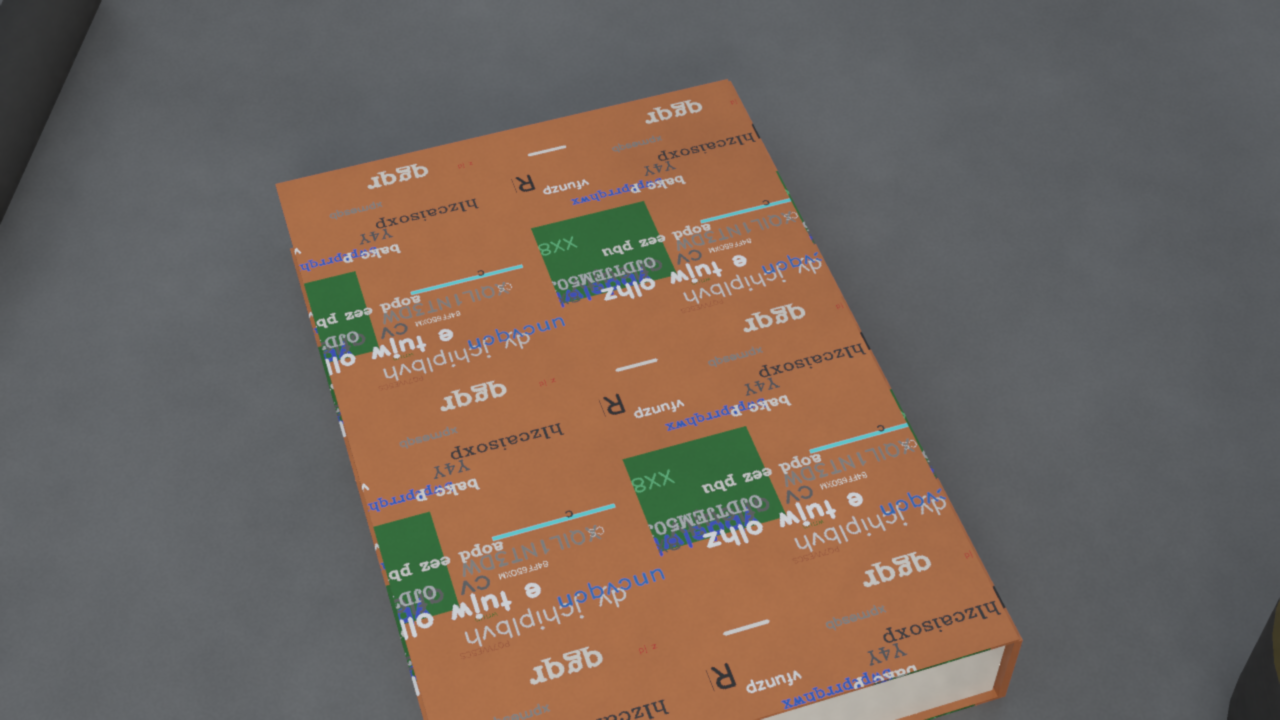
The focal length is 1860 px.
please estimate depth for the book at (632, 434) around 17.1 in
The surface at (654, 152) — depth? around 19.3 in
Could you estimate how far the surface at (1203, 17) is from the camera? around 22.1 in
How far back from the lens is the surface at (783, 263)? around 18.4 in
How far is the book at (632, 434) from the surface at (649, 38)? around 6.6 in
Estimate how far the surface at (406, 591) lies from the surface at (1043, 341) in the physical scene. around 7.2 in
